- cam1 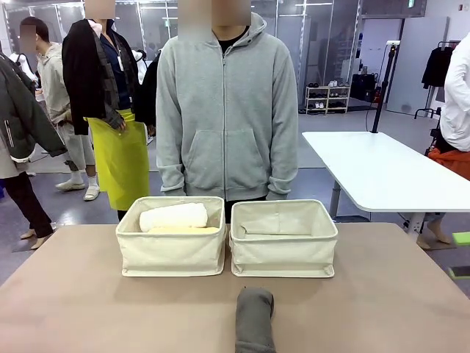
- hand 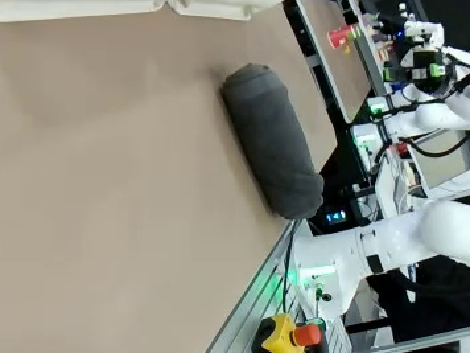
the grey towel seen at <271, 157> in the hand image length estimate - 21.4 centimetres
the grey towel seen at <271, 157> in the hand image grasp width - 8.2 centimetres
